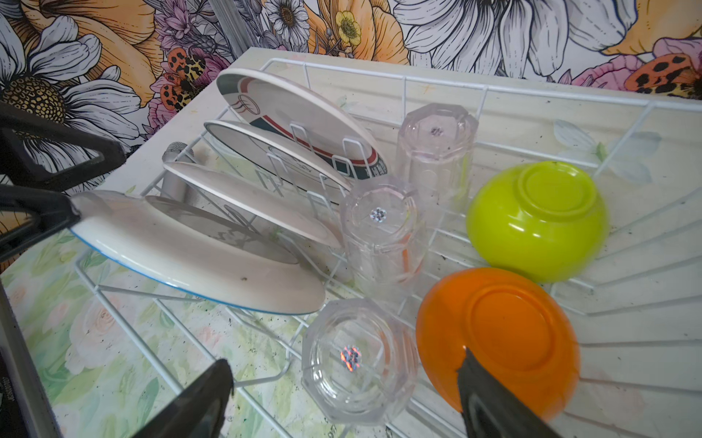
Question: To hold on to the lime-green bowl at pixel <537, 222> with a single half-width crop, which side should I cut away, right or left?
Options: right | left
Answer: left

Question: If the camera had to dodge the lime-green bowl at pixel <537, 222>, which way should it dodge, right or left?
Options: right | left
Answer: left

